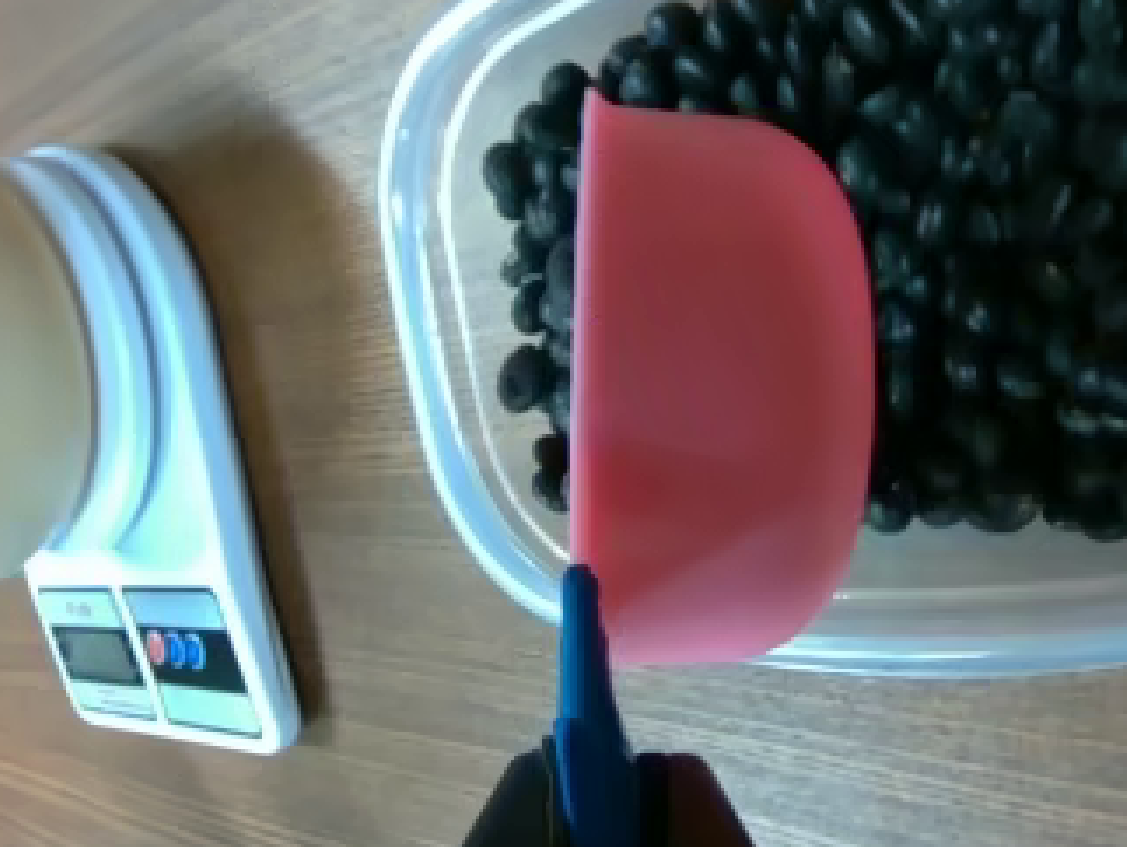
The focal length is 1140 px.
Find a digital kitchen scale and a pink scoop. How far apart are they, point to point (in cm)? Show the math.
Digital kitchen scale: at (148, 586), depth ≈ 40.2 cm
Pink scoop: at (722, 306), depth ≈ 12.5 cm
Offset across the image ≈ 19.4 cm
Depth offset = 40.2 - 12.5 = 27.7 cm
Distance = √(offset across the image² + depth offset²) = √(19.4² + 27.7²) = 33.8 cm
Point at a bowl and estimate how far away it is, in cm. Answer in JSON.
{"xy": [964, 603], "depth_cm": 16.2}
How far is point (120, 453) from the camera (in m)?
0.369
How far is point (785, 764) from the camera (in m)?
0.268
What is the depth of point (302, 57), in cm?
33.6
